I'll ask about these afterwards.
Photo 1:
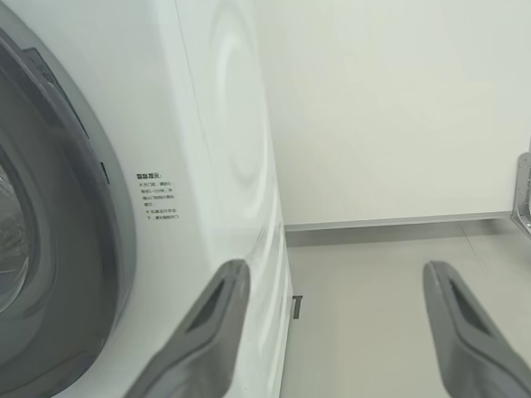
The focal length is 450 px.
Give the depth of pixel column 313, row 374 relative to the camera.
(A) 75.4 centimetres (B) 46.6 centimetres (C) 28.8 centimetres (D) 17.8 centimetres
(A) 75.4 centimetres
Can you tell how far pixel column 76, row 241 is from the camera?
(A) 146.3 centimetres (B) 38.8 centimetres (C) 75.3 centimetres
(B) 38.8 centimetres
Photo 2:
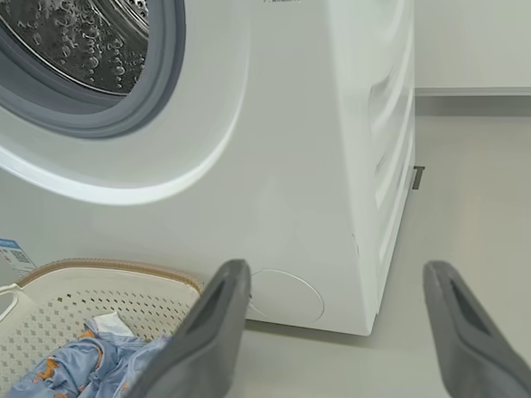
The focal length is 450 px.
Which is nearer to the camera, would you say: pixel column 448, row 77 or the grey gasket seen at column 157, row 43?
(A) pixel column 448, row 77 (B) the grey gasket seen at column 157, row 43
(B) the grey gasket seen at column 157, row 43
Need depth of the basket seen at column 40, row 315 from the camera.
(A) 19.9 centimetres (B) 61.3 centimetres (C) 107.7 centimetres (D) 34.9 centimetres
(B) 61.3 centimetres
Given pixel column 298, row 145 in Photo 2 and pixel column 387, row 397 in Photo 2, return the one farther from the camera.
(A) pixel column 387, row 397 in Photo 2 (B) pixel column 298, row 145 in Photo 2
(A) pixel column 387, row 397 in Photo 2
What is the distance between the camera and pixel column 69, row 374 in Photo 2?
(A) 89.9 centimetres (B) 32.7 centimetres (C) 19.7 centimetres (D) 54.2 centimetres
(D) 54.2 centimetres
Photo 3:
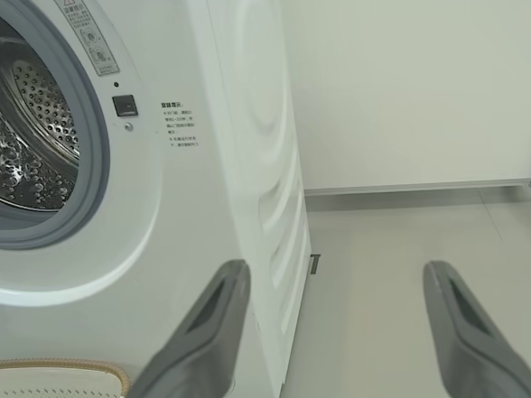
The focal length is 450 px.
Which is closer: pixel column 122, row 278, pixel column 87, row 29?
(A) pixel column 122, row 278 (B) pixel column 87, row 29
(B) pixel column 87, row 29
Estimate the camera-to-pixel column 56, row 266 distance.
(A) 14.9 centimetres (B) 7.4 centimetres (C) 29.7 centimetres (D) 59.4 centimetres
(D) 59.4 centimetres
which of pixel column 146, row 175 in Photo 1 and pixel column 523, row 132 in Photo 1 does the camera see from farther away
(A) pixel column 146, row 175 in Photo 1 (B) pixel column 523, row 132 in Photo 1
(B) pixel column 523, row 132 in Photo 1
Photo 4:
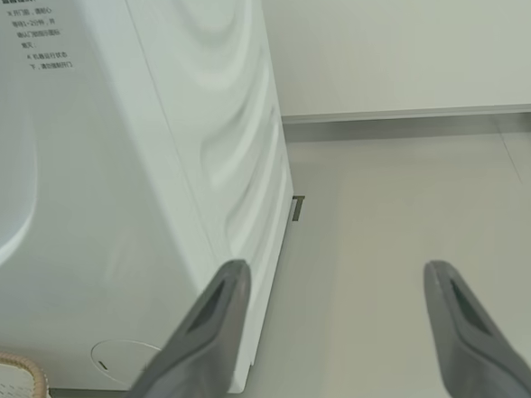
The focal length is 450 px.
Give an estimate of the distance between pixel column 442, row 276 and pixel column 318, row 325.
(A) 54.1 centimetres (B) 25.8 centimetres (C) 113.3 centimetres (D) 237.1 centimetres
(A) 54.1 centimetres
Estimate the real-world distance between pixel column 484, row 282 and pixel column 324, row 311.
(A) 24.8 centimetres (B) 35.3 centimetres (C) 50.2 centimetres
(A) 24.8 centimetres
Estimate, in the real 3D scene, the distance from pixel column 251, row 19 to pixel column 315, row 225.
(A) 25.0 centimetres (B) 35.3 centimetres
(B) 35.3 centimetres
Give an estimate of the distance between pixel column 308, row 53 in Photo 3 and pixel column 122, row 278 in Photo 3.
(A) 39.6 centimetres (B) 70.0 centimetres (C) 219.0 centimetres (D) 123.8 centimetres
(B) 70.0 centimetres
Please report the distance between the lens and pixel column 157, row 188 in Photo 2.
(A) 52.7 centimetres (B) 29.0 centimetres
(A) 52.7 centimetres
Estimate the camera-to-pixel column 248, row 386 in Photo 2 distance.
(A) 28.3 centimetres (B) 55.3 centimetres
(B) 55.3 centimetres
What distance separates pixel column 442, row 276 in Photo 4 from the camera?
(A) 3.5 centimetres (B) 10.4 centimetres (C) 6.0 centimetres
(B) 10.4 centimetres
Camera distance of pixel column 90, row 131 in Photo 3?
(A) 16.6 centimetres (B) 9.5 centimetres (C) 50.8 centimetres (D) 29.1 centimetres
(C) 50.8 centimetres
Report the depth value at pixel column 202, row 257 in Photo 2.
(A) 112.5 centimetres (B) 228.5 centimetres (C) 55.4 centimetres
(C) 55.4 centimetres
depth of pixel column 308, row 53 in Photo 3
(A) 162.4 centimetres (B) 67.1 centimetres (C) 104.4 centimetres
(C) 104.4 centimetres
